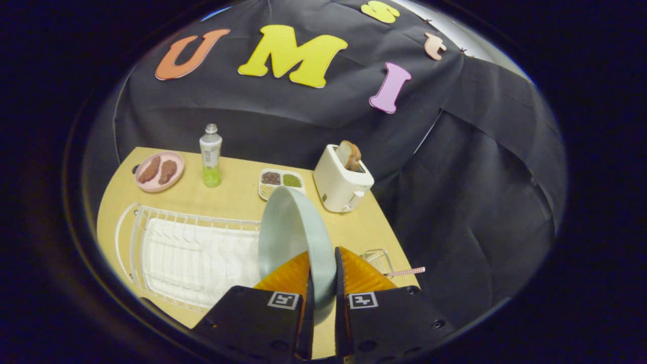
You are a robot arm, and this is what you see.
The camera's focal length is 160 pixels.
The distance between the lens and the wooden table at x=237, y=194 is four hundred sixty millimetres.
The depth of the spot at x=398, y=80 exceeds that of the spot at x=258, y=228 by one hundred fifty-nine millimetres.
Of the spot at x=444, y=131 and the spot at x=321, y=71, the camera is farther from the spot at x=444, y=131.
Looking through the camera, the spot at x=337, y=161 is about five hundred thirteen millimetres away.
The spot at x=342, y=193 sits five hundred six millimetres from the camera.
